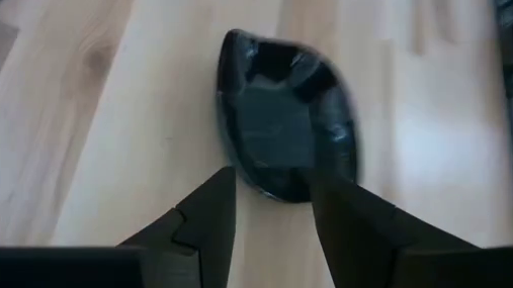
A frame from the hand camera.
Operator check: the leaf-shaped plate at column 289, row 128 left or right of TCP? right
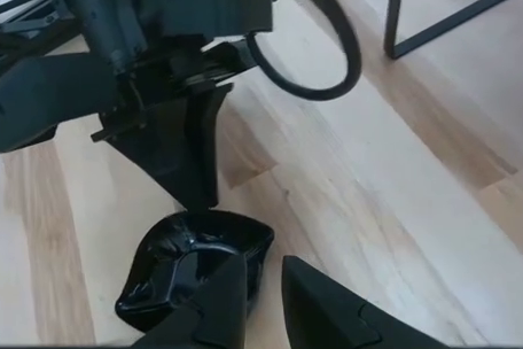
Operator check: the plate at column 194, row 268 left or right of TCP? left
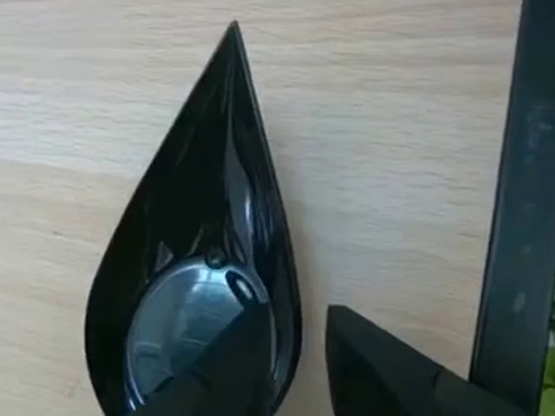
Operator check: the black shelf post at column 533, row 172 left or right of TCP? right
